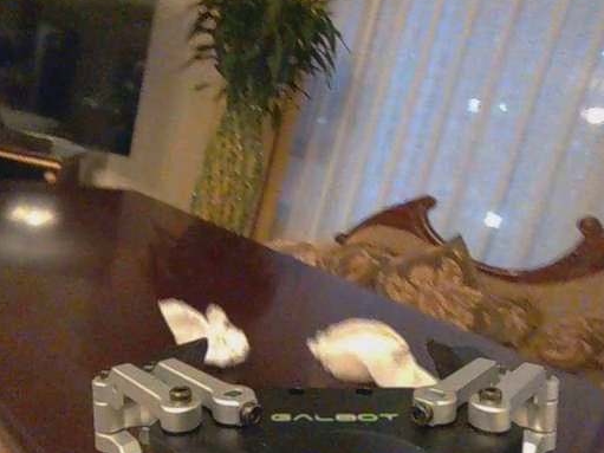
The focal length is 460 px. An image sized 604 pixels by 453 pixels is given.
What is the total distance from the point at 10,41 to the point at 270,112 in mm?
1243

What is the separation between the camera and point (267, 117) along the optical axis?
2.35 metres

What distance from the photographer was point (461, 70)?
7.953ft

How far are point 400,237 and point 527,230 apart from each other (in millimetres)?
821

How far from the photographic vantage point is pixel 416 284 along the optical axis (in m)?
1.49

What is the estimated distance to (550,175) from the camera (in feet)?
7.29

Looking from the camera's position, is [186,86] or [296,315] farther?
[186,86]

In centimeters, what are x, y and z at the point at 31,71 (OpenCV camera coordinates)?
(-129.4, -74.1, 219.8)

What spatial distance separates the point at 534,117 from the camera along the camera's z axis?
2.25m

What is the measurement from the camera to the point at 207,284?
481mm

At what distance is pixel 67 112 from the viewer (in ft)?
7.56

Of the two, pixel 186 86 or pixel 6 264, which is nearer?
pixel 6 264

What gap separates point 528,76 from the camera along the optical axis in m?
2.26

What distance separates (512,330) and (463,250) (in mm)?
292

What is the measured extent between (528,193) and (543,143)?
0.799ft

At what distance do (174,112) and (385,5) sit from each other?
1403 millimetres

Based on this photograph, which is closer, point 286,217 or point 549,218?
point 549,218

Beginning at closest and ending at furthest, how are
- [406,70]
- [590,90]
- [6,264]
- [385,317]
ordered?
[6,264] < [385,317] < [590,90] < [406,70]

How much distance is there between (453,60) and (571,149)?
742 millimetres

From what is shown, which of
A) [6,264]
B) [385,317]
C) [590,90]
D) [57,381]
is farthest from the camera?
[590,90]

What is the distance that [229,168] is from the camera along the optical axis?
2.29m

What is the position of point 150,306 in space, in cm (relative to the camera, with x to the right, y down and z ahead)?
(-12.9, 6.9, 39.2)

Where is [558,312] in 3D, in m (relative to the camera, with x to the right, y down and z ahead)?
(0.839, 0.283, 1.505)
